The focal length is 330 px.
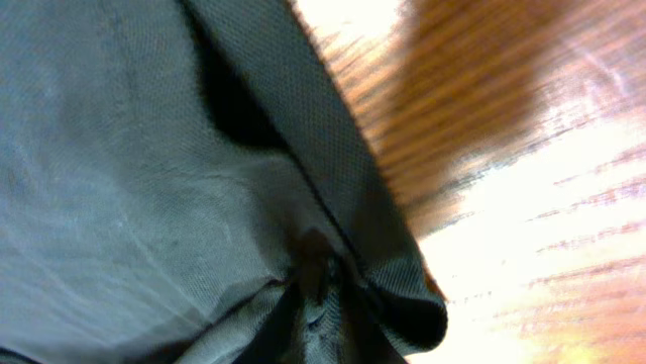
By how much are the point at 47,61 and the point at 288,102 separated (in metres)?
0.06

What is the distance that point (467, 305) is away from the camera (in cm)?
9.6

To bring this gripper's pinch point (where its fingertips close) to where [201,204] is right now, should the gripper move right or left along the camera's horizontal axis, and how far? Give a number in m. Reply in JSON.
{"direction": "left", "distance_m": 0.031}

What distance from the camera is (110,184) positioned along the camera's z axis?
88 millimetres

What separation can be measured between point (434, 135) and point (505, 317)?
0.07 meters

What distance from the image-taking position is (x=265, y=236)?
0.292 ft

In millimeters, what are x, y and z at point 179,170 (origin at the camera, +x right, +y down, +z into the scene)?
(-34, -3, 80)

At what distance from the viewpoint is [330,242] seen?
0.276 feet

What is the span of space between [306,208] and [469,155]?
0.04 m

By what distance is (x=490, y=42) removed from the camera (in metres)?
0.05

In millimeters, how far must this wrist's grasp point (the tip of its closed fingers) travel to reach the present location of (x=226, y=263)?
30

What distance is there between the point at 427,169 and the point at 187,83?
5.3cm

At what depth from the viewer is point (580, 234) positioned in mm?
71

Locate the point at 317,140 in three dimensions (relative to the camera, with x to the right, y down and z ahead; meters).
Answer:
(-0.001, -0.009, 0.069)

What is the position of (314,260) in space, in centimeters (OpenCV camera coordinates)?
(-0.2, 2.2, 8.9)

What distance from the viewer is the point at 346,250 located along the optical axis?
3.31 inches

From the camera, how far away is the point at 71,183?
0.301 feet

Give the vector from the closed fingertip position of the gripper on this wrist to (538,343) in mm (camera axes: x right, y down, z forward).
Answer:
(67, 15, 4)

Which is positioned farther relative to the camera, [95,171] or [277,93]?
[95,171]

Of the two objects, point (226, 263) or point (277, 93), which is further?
point (226, 263)

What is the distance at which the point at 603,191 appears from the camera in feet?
0.21

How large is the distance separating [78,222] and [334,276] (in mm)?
83

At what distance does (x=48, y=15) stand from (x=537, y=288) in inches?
5.03

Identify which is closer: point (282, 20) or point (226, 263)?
point (282, 20)
